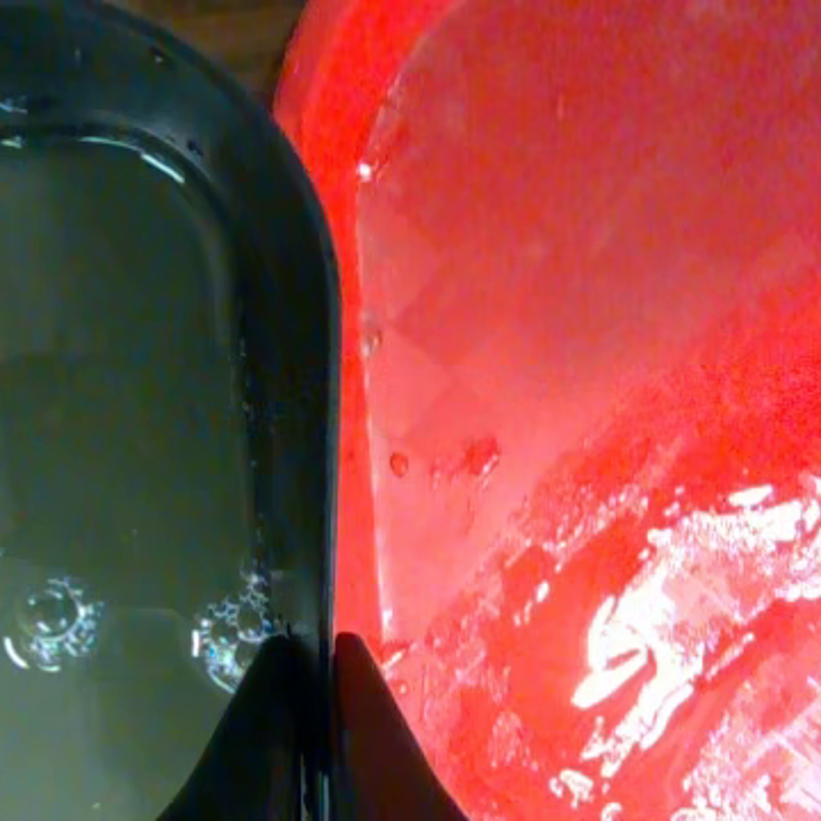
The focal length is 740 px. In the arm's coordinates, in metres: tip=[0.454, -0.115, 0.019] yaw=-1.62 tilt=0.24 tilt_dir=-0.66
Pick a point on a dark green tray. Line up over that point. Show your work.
Dark green tray: at (299, 343)
Where the gripper would land: (300, 610)
Gap right in the image ≈ 0.000 m
Gap up in the image ≈ 0.040 m
Image right, in the arm's axes = (cos(yaw), sin(yaw)) = (cos(-1.62), sin(-1.62)) = (-0.049, -0.999)
Image up, in the arm's axes = (-sin(yaw), cos(yaw)) = (0.999, -0.049)
Move = gap right × image right + gap up × image up = 0.000 × (-0.049, -0.999) + 0.040 × (0.999, -0.049) = (0.040, -0.002) m
New position = tip + move = (0.454, -0.115) + (0.040, -0.002) = (0.494, -0.117) m
Length of the move = √(0.040² + (-0.002)²) = 0.040 m
Lined up before the move (within 0.02 m)? 0.040 ≥ 0.02, so no
